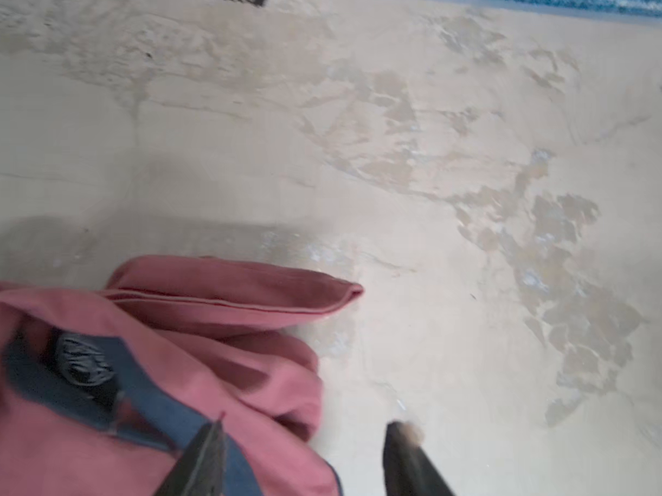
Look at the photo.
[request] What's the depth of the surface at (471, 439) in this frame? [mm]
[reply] Estimated at 265 mm.
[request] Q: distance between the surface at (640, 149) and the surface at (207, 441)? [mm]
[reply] Just about 418 mm.
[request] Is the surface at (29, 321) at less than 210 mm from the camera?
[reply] yes
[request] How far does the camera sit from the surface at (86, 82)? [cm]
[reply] That's 26.5 cm.
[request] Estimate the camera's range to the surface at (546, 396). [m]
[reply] Close to 0.281 m.
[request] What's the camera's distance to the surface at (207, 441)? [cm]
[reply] Maybe 8.2 cm.
